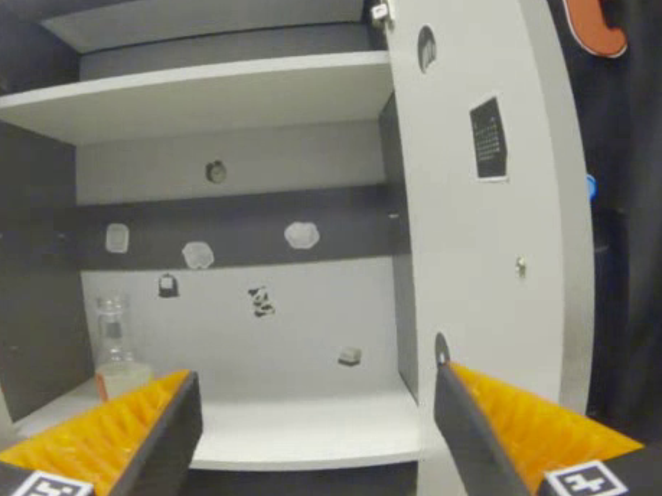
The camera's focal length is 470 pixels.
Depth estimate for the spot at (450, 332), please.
31.6 cm

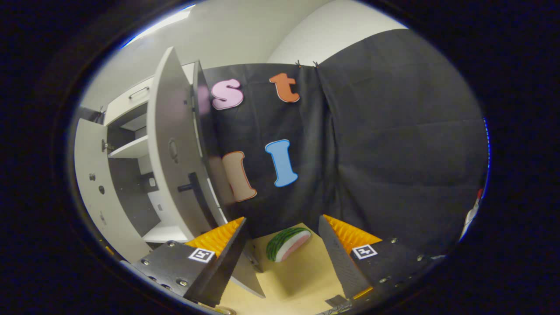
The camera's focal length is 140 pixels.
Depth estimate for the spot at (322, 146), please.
95.3 cm

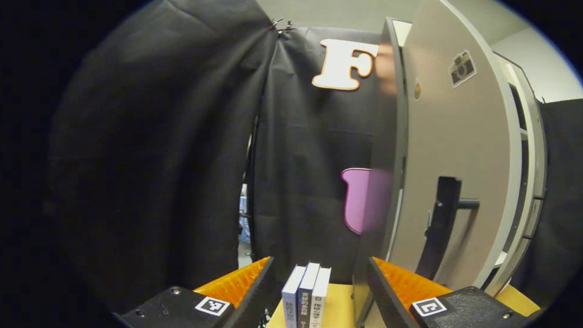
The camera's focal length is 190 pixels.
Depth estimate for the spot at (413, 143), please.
25.7 cm

